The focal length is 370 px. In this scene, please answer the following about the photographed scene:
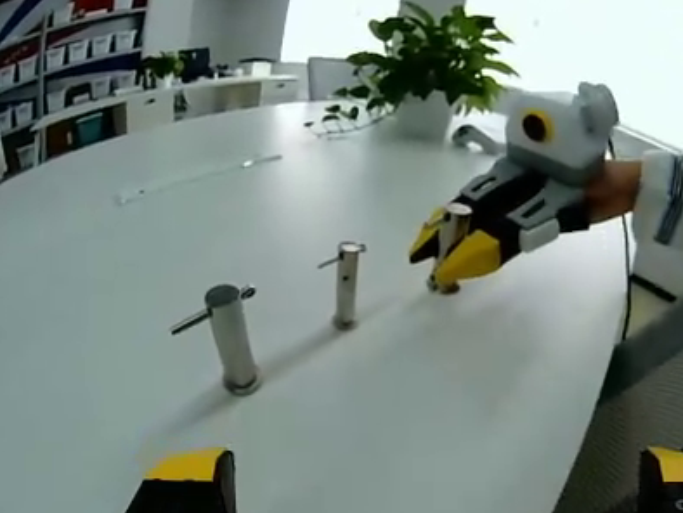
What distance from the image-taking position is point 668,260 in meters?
1.603

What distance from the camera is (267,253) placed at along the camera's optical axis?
34.6 cm

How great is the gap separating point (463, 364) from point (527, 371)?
0.047 metres

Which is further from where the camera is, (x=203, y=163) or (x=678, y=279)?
(x=678, y=279)

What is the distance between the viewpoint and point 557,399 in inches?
7.83

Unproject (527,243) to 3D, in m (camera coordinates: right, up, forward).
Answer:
(0.129, 0.011, 0.234)

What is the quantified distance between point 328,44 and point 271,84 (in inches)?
36.17

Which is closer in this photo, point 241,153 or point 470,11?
point 241,153

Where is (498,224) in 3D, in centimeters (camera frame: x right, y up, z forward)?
(10.9, 2.4, 24.2)

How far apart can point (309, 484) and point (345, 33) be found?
382.7cm

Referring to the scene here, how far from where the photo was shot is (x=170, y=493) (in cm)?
7.0

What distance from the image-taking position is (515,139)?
26.2 cm

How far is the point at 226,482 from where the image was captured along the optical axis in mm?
88

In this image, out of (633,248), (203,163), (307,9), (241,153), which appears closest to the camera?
(633,248)

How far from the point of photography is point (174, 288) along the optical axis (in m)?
0.293

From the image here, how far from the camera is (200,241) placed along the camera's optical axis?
36.2 cm

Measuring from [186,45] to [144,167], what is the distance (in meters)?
5.201

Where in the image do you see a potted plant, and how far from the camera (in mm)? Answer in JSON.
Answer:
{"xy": [432, 64], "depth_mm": 770}
